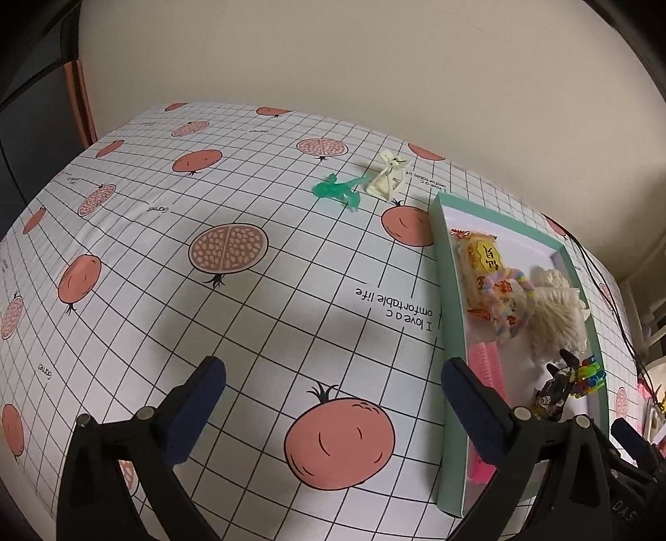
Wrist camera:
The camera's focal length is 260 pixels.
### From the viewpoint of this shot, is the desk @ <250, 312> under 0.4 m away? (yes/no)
yes

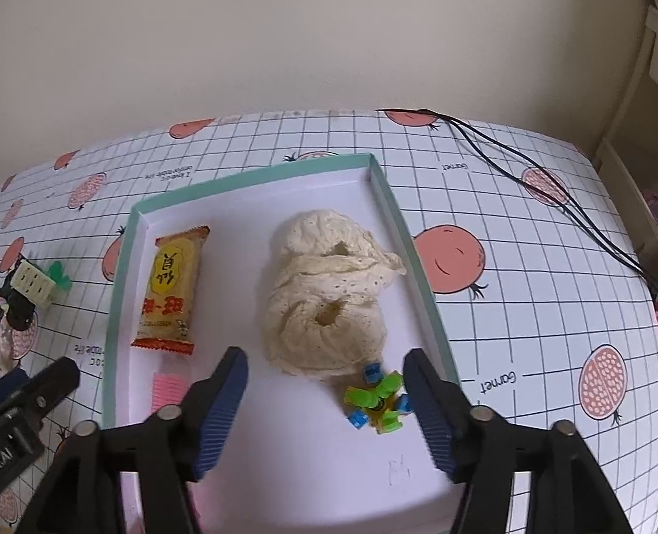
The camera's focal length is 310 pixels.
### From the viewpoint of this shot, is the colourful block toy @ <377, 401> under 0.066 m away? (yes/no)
no

